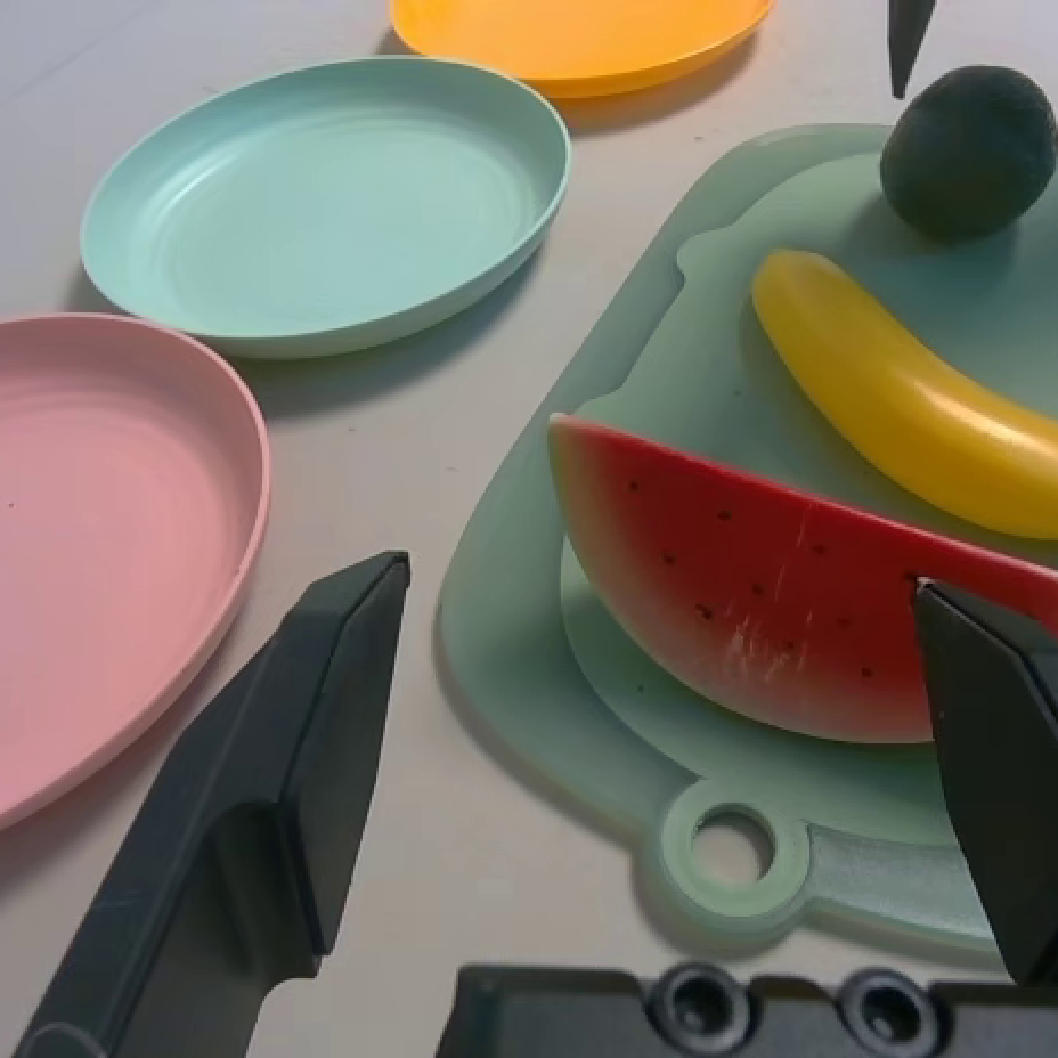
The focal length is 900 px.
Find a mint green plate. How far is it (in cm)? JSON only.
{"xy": [329, 206], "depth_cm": 36.7}
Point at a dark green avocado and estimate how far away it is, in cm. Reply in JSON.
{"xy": [967, 160], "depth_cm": 30.1}
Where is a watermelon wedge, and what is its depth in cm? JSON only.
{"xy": [764, 591], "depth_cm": 18.8}
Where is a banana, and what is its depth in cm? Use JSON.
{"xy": [1020, 473], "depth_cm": 22.6}
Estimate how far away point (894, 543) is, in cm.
17.1
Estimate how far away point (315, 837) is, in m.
0.086
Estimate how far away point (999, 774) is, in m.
0.099
